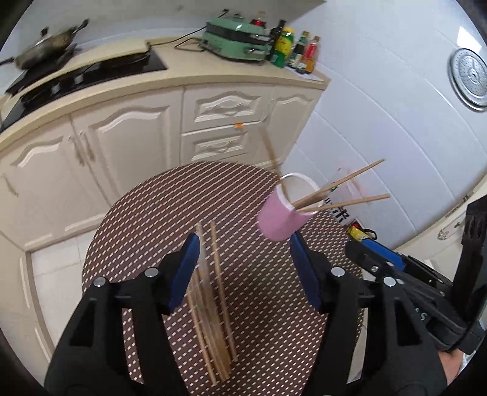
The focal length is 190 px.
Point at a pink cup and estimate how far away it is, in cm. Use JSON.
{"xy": [278, 219], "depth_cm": 29.8}
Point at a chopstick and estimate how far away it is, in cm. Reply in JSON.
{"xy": [313, 209], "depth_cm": 27.2}
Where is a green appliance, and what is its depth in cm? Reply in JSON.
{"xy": [230, 37], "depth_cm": 60.8}
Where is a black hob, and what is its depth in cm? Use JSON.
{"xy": [129, 65], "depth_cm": 49.4}
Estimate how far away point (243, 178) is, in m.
0.42
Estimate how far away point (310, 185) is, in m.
0.31
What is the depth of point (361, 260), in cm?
12.9
